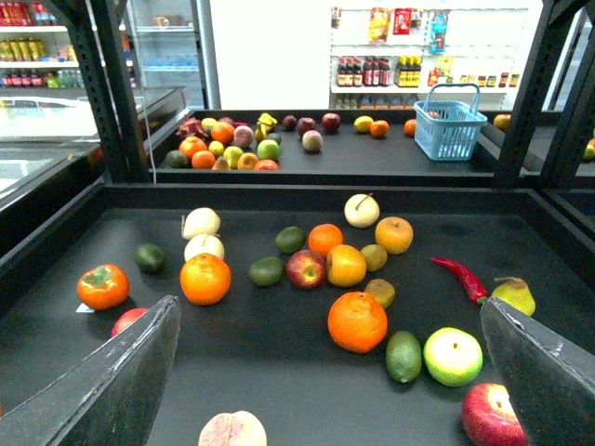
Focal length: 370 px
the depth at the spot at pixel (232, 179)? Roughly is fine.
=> 44 in
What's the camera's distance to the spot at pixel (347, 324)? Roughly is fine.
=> 24 in
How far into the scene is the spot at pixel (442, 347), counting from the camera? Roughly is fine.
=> 22 in
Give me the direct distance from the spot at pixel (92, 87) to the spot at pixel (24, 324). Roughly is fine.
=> 22 in
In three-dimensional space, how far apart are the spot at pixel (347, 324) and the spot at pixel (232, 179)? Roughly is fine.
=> 26 in
